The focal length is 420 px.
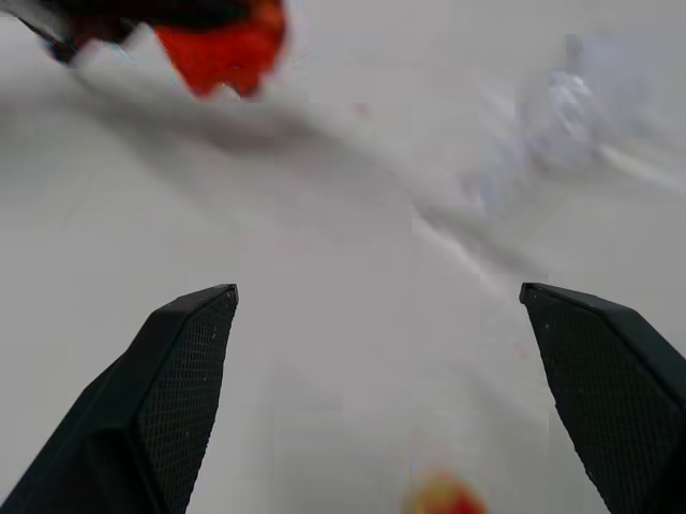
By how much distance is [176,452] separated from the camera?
68mm

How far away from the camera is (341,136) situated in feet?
0.986

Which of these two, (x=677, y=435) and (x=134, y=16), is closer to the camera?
(x=677, y=435)

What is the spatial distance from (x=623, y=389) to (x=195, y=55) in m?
0.234

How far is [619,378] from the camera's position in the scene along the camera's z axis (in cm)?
6.9

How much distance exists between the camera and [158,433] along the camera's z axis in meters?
0.062

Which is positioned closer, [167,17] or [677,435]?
[677,435]

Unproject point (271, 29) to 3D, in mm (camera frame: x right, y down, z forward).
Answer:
(-36, -125, 230)

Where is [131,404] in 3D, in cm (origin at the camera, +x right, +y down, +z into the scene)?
(-2.9, 2.1, 5.9)

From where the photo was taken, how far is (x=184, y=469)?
71mm

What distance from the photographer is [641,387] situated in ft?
0.209

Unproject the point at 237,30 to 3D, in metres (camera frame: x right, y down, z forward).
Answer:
(-0.052, -0.119, 0.219)

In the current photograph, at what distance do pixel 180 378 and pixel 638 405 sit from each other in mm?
73

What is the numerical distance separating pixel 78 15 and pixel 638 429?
0.275 meters

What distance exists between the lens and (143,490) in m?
0.062

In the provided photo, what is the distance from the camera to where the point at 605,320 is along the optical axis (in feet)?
0.240

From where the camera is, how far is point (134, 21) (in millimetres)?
217

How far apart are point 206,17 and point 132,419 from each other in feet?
0.698

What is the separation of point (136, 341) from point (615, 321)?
0.268ft
